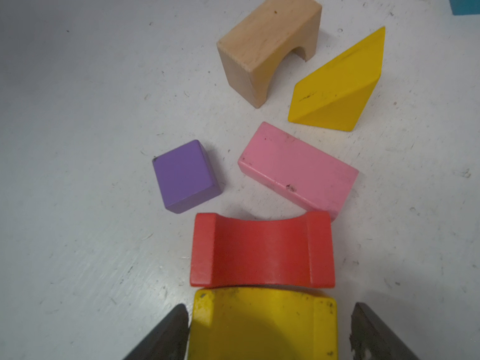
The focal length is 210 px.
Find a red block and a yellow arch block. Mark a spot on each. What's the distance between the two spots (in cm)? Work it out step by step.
Red block: pixel (242, 252), depth: about 9.8 cm
Yellow arch block: pixel (249, 323), depth: about 9.1 cm
Offset across the image: about 2.7 cm
Depth offset = 9.8 - 9.1 = 0.7 cm
Distance = sqrt(offset across the image^2 + depth offset^2) = sqrt(2.7^2 + 0.7^2) = 2.8 cm
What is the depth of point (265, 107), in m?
0.139
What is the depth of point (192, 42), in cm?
16.1
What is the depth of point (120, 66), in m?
0.161
